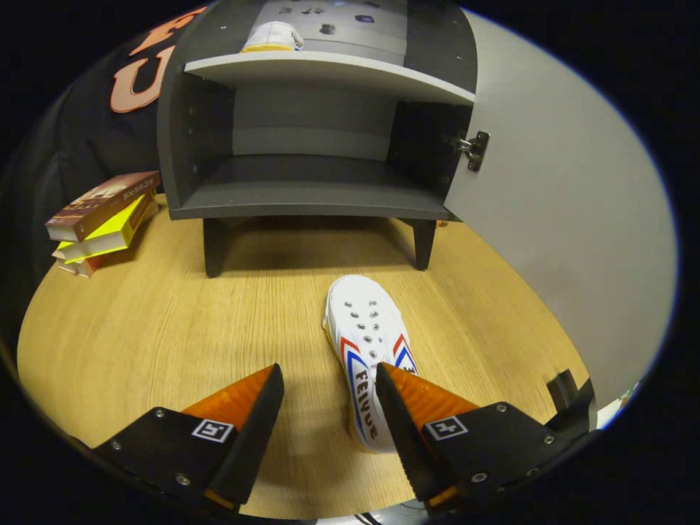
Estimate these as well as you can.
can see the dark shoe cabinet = yes
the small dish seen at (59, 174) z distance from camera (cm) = no small dish in this image
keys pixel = keys not visible
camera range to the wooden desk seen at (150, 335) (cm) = 18.7
